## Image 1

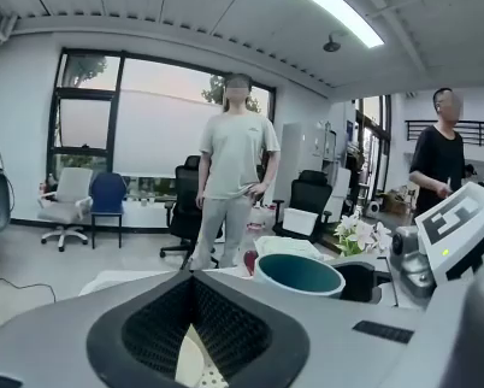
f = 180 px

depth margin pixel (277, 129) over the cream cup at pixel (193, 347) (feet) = 9.5
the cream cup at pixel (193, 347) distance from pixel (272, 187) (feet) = 9.9
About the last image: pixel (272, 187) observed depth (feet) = 10.4
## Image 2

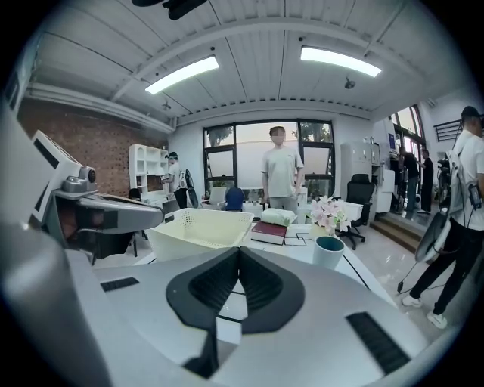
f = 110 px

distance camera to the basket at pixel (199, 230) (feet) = 1.7
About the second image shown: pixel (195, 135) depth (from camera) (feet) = 9.2
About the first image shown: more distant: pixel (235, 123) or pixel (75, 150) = pixel (75, 150)
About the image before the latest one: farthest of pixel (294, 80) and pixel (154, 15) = pixel (294, 80)
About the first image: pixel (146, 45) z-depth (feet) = 5.7
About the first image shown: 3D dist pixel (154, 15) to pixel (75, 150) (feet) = 6.9
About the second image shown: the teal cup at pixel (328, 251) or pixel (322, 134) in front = teal cup at pixel (328, 251)
